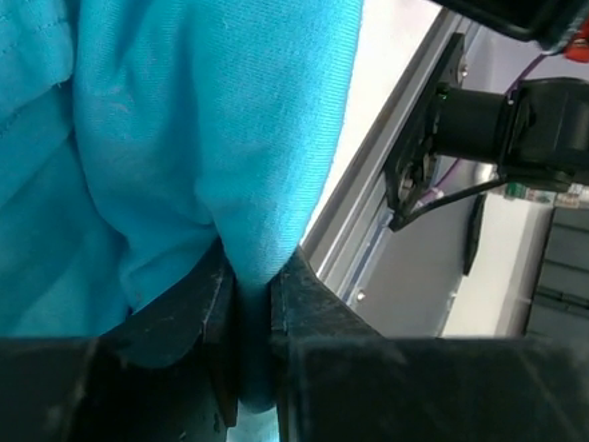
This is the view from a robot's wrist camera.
* **sideways alignment to the cloth at pixel <102, 46>:** left by 1.4 in
* **the cloth at pixel <102, 46> depth along approach from the jaw tips:** 0.7 in
